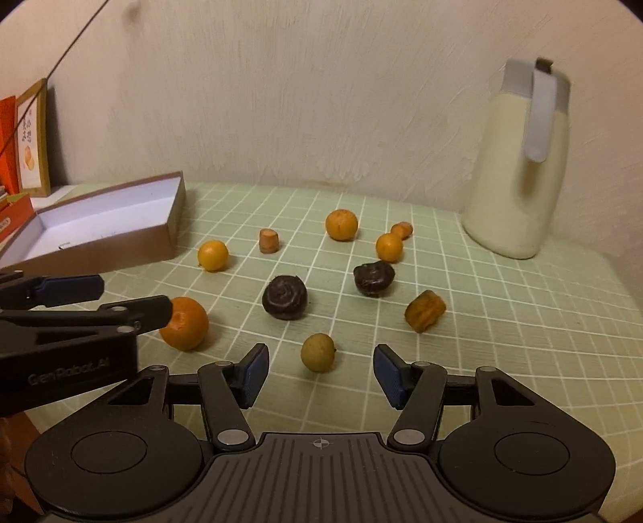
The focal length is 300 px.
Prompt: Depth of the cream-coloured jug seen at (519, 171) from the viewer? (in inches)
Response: From the lens, the cream-coloured jug seen at (519, 171) is about 11.5 inches away.

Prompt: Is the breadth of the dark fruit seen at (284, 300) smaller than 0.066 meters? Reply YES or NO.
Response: YES.

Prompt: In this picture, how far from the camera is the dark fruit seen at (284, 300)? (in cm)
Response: The depth of the dark fruit seen at (284, 300) is 26.5 centimeters.

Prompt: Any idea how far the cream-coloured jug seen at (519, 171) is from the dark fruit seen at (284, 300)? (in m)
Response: The cream-coloured jug seen at (519, 171) and the dark fruit seen at (284, 300) are 0.314 meters apart.

